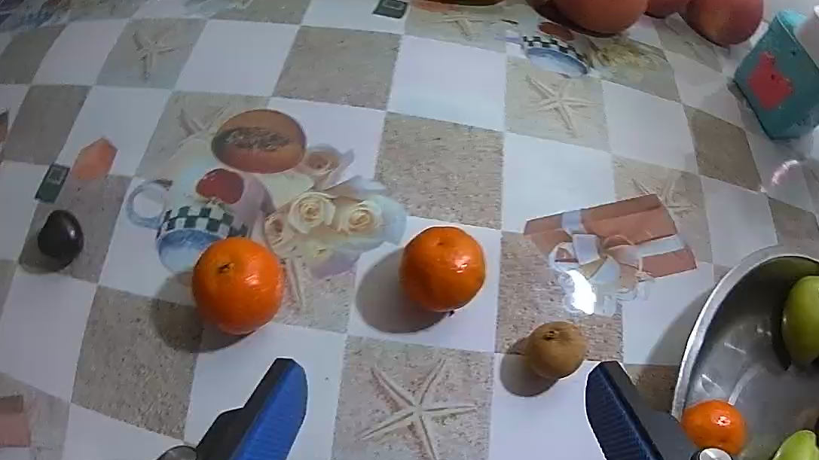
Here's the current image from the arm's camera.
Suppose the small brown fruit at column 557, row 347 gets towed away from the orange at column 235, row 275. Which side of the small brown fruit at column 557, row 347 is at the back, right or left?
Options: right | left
left

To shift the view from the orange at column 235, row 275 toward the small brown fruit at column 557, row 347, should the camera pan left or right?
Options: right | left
right

